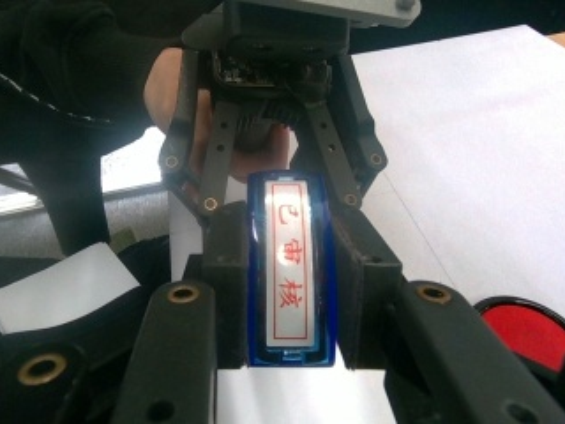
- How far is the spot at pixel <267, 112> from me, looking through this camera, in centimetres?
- 17.1 cm
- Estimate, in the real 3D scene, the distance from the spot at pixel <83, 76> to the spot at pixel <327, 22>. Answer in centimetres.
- 18.3 cm
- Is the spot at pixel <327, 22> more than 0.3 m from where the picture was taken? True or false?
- false
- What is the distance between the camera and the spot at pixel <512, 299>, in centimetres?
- 25.9 cm
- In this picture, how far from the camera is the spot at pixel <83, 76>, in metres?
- 0.248 m
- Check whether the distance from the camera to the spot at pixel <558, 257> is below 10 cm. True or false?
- false
